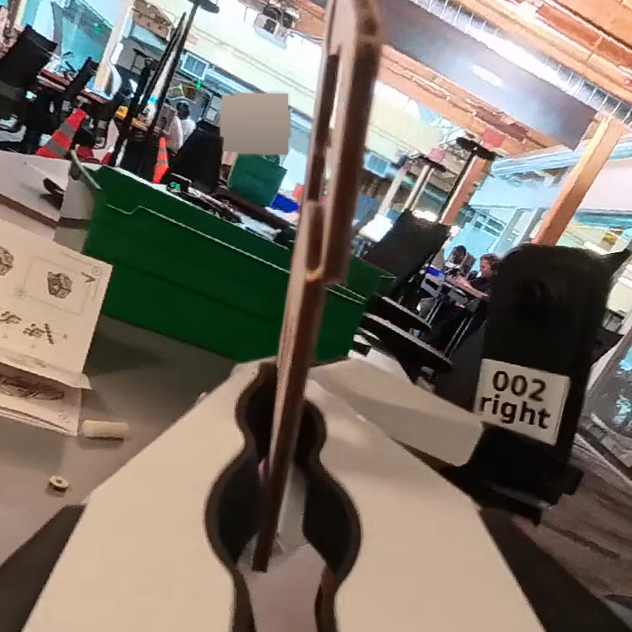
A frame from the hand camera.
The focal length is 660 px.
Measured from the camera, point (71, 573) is 78 mm away.
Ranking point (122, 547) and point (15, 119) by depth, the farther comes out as point (15, 119).
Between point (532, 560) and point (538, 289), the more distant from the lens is point (538, 289).
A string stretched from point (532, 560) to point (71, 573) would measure 60 mm.
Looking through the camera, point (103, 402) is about 419 mm away.
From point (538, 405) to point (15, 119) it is 5629 mm.
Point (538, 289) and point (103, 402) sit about 276 mm from each other.
